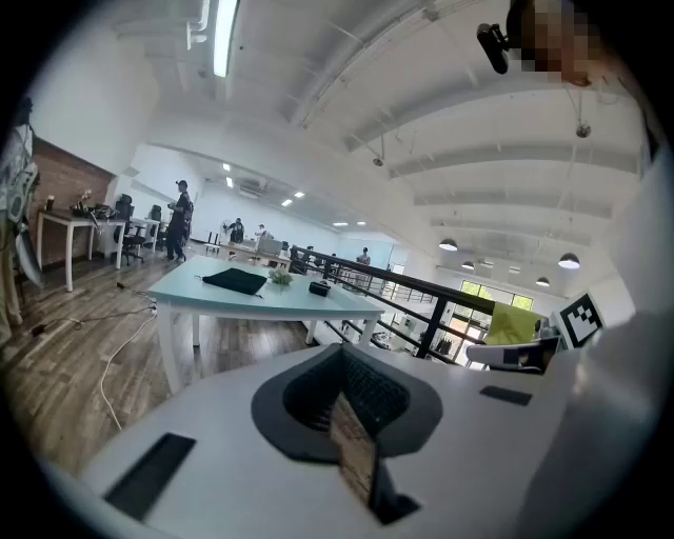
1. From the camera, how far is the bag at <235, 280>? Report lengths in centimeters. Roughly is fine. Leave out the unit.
70
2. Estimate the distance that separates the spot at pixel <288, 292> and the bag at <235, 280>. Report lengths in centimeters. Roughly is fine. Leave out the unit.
28
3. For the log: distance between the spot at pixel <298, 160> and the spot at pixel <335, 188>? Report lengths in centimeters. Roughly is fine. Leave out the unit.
100
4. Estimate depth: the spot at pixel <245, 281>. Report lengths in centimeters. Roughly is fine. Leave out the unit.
75
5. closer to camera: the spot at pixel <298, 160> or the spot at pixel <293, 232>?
spot at pixel <298, 160>
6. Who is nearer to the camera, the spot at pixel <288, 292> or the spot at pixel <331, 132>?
spot at pixel <288, 292>
